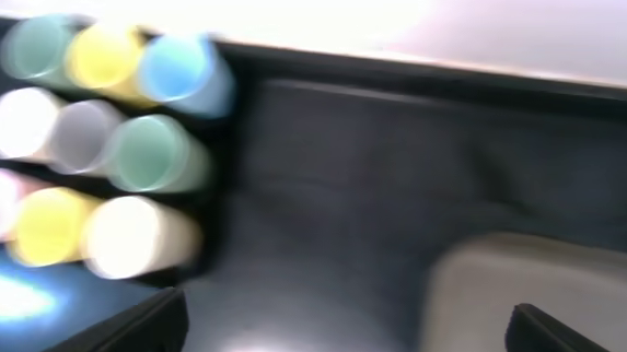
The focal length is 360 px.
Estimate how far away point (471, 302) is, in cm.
37.1
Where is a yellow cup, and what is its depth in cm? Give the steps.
Position in the image: (57, 208)
Opposite edges: (40, 266), (65, 188)
Apparent span = sqrt((65 - 40)^2 + (266 - 188)^2) = 82 px
Physical span: about 7.8 cm
Distance = focal length * physical span / apparent span = 360 * 7.8 / 82 = 34.2 cm
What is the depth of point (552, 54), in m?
0.321
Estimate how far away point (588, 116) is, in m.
0.376
